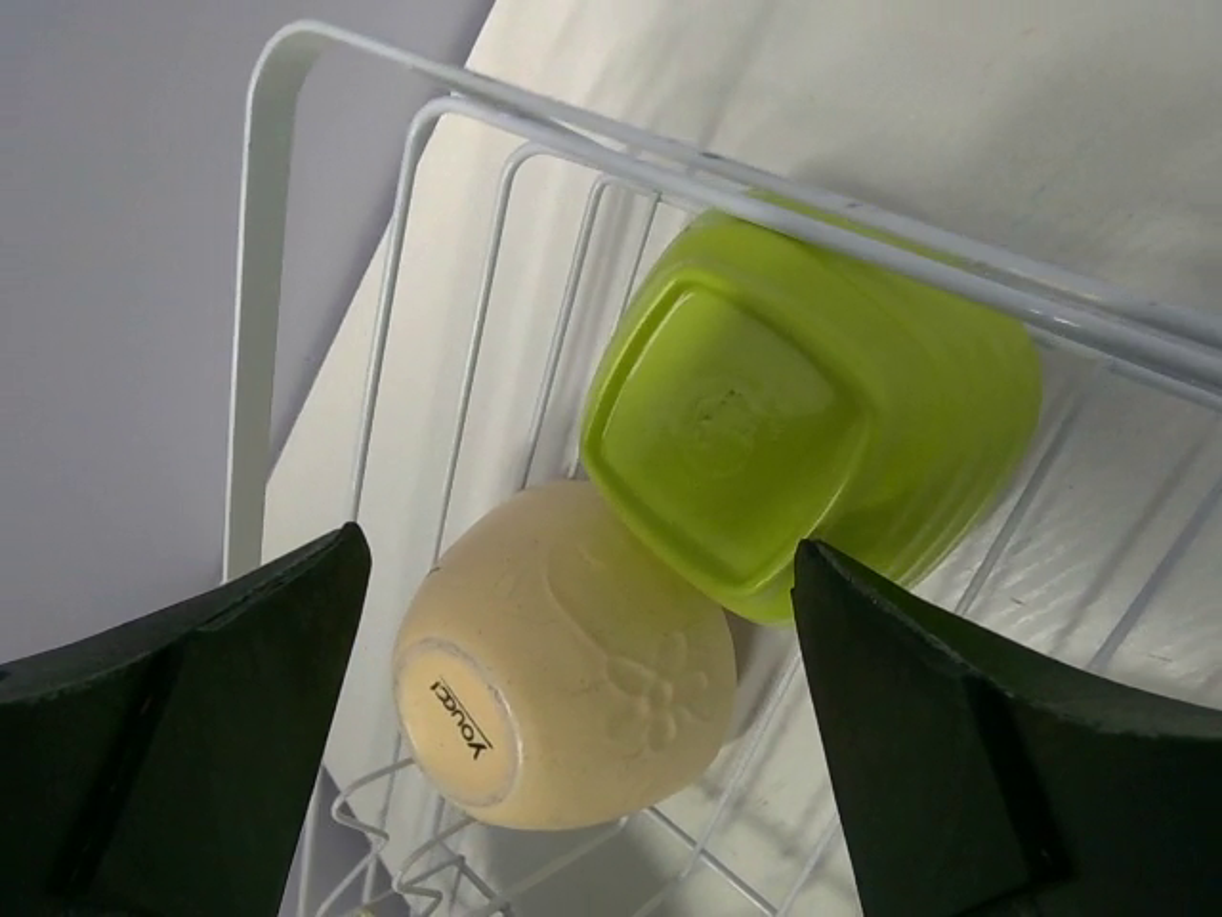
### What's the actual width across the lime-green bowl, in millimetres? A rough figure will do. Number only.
90

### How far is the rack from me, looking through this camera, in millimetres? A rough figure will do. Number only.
171

